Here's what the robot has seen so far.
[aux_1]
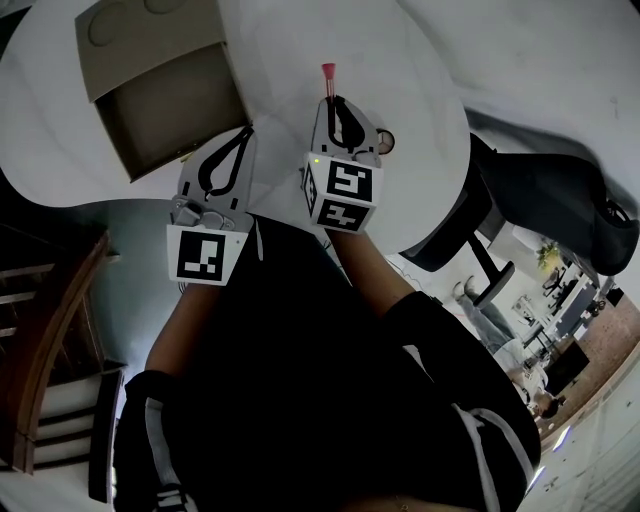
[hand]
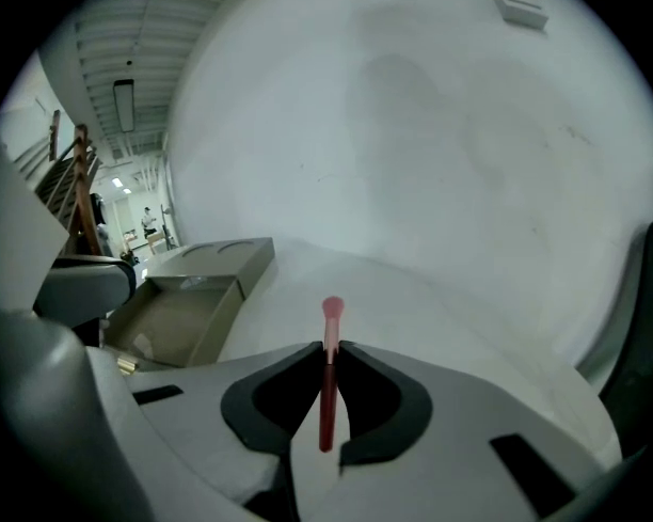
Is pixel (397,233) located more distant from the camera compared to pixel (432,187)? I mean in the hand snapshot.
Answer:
yes
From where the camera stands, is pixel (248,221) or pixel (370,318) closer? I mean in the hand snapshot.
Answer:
pixel (370,318)
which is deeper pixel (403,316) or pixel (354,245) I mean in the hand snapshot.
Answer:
pixel (354,245)
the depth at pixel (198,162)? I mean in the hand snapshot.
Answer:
about 81.9 centimeters
